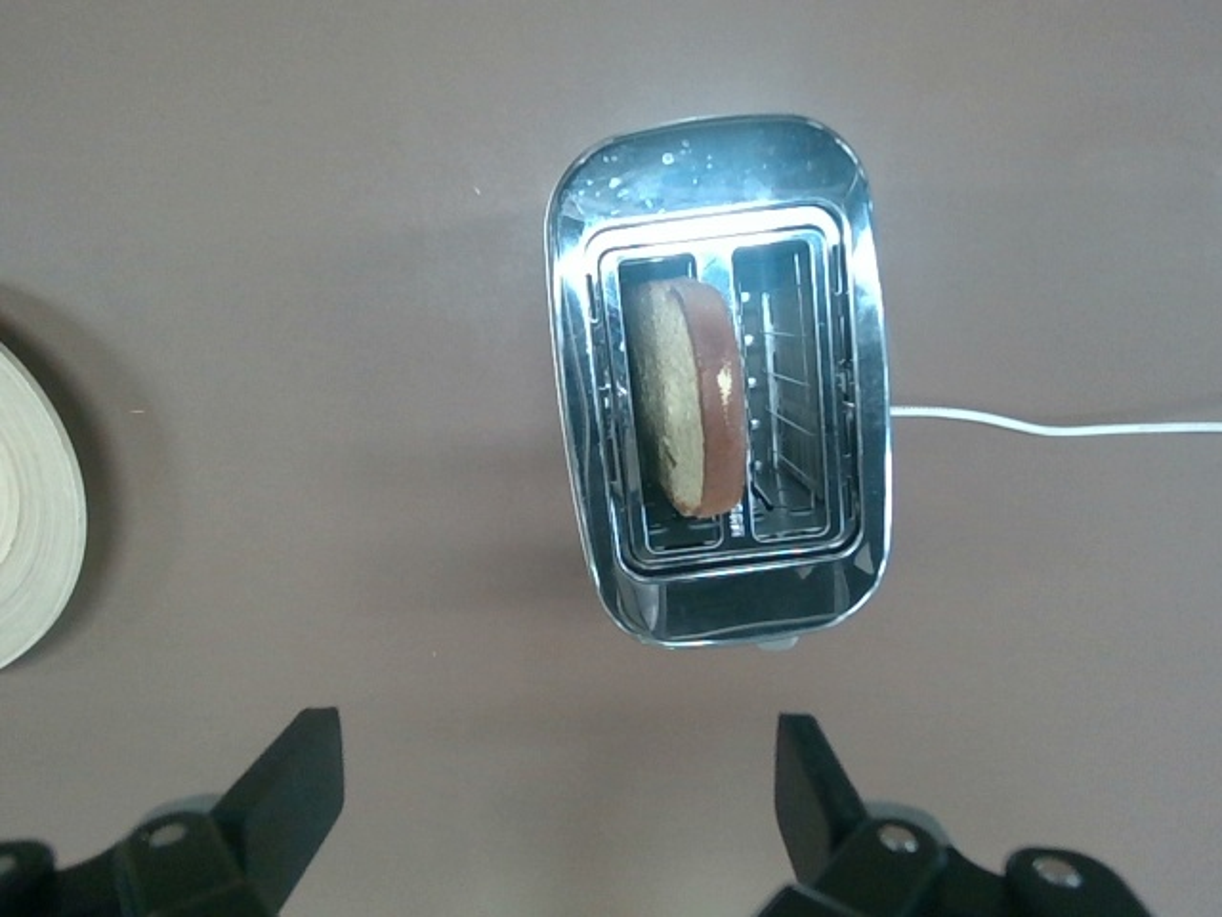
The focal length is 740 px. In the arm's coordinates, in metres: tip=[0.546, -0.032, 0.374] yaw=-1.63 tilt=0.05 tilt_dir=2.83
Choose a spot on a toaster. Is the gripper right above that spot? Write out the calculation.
Toaster: pixel (749, 209)
Where the gripper would land: (594, 519)
Offset right in the image ≈ 0.073 m
Offset up in the image ≈ 0.144 m
Image right, in the arm's axes = (cos(yaw), sin(yaw)) = (cos(-1.63), sin(-1.63)) = (-0.059, -0.998)
Image up, in the arm's axes = (-sin(yaw), cos(yaw)) = (0.998, -0.059)
Move = offset right × image right + offset up × image up = 0.073 × (-0.059, -0.998) + 0.144 × (0.998, -0.059) = (0.139, -0.081) m
Target = tip + move = (0.546, -0.032) + (0.139, -0.081) = (0.685, -0.113) m
Length of the move = √(0.139² + (-0.081)²) = 0.161 m
Lined up (within 0.02 m)? 0.161 ≥ 0.02, so no
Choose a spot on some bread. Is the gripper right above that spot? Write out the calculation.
Bread: pixel (684, 358)
Where the gripper would land: (594, 519)
Offset right in the image ≈ 0.040 m
Offset up in the image ≈ 0.079 m
Image right, in the arm's axes = (cos(yaw), sin(yaw)) = (cos(-1.63), sin(-1.63)) = (-0.059, -0.998)
Image up, in the arm's axes = (-sin(yaw), cos(yaw)) = (0.998, -0.059)
Move = offset right × image right + offset up × image up = 0.040 × (-0.059, -0.998) + 0.079 × (0.998, -0.059) = (0.076, -0.045) m
Target = tip + move = (0.546, -0.032) + (0.076, -0.045) = (0.622, -0.077) m
Length of the move = √(0.076² + (-0.045)²) = 0.088 m
Lined up (within 0.02 m)? 0.088 ≥ 0.02, so no
